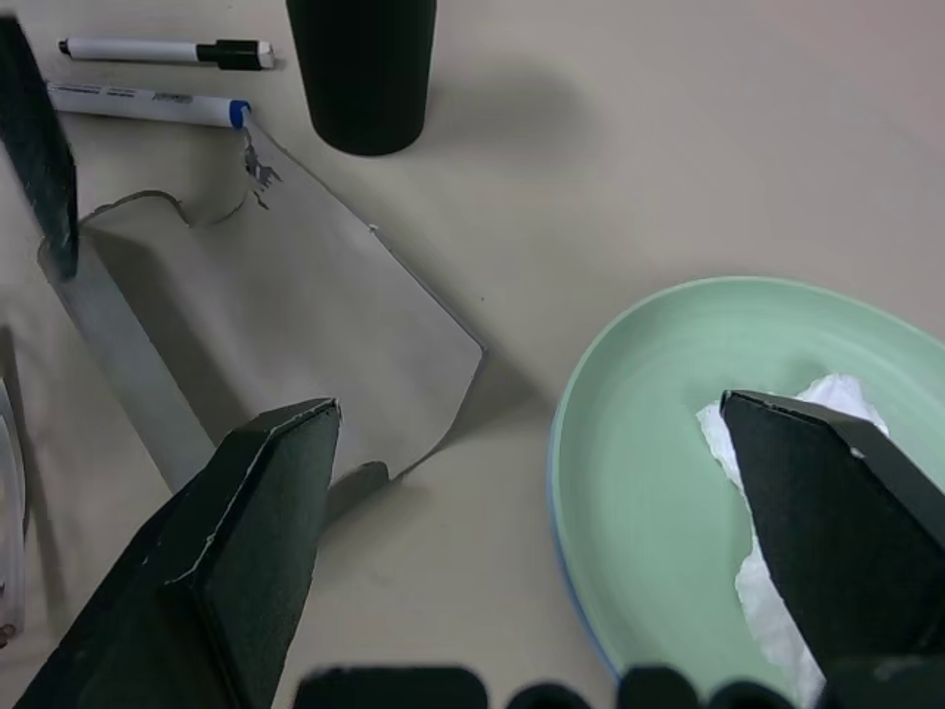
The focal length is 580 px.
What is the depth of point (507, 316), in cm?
24.2
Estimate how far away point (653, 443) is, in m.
0.209
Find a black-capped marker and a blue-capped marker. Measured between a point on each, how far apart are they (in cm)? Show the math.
Black-capped marker: pixel (166, 53), depth ≈ 30.2 cm
Blue-capped marker: pixel (143, 105), depth ≈ 27.2 cm
Offset across the image ≈ 4.1 cm
Depth offset = 30.2 - 27.2 = 3.0 cm
Straight-line distance = √(offset across the image² + depth offset²) = √(4.1² + 3.0²) = 5.1 cm
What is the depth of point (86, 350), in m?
0.212
